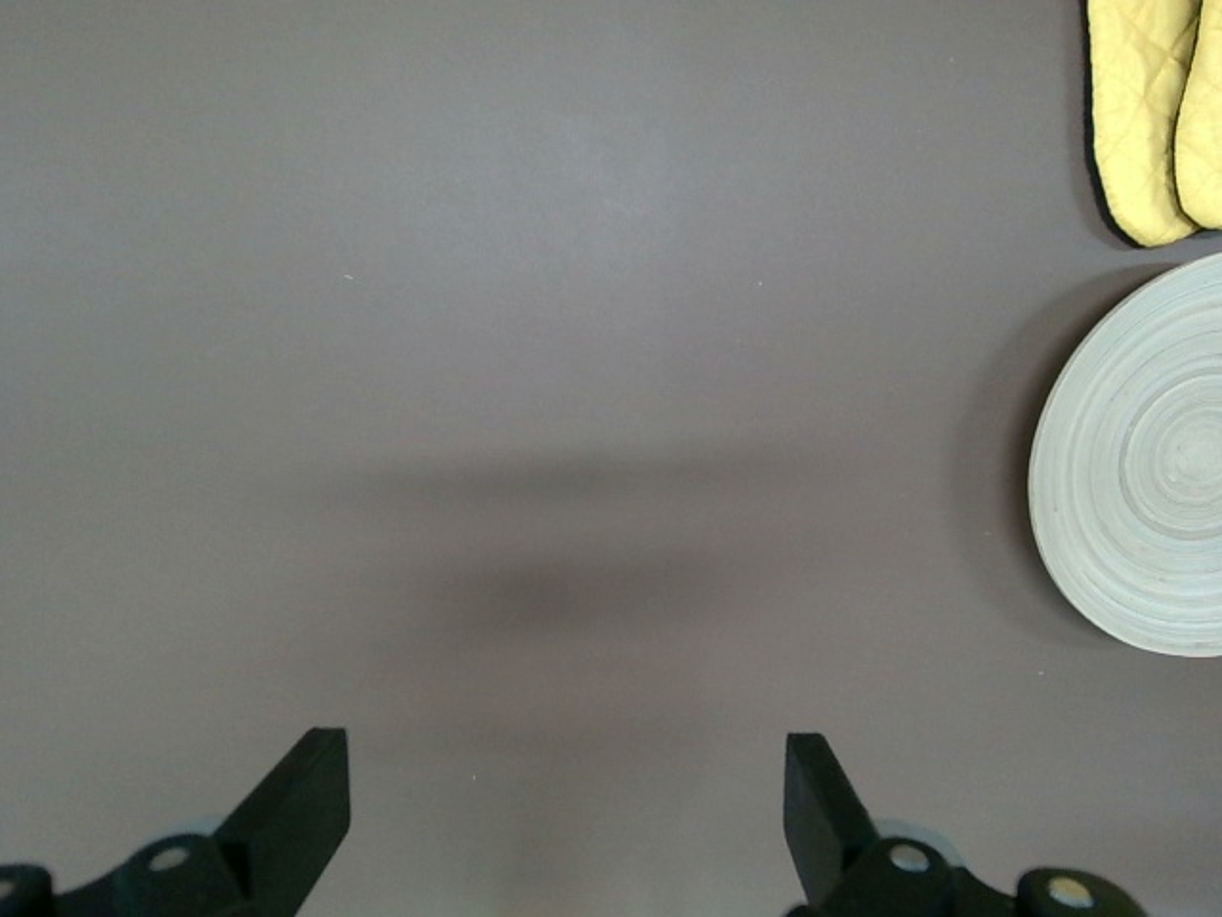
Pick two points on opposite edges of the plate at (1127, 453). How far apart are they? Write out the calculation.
True span: about 25.4 cm
Edge pixels: (1125, 298), (1125, 640)
Span in pixels = 640 - 298 = 342 px
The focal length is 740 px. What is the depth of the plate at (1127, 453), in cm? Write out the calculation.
Distance from the camera = focal length * true span / span in pixels = 740 * 25.4 / 342 = 55.0 cm
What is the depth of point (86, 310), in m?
0.494
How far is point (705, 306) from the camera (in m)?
0.515
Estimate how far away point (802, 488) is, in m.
0.546
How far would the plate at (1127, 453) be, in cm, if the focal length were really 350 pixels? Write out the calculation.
Distance from the camera = focal length * true span / span in pixels = 350 * 25.4 / 342 = 26.0 cm
